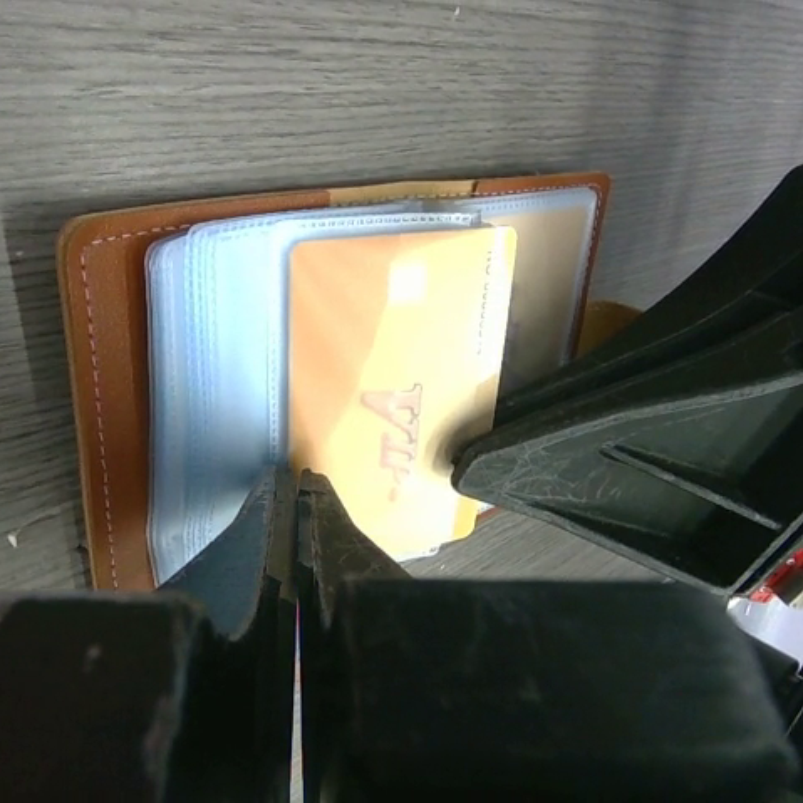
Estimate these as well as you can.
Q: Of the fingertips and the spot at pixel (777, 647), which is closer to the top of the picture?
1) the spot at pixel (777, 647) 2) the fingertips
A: 2
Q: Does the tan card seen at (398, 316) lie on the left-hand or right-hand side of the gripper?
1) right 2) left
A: 1
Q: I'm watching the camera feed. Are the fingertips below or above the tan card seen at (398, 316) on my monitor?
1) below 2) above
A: 1
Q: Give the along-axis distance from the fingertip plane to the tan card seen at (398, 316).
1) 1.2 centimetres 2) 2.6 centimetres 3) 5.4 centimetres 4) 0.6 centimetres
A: 2
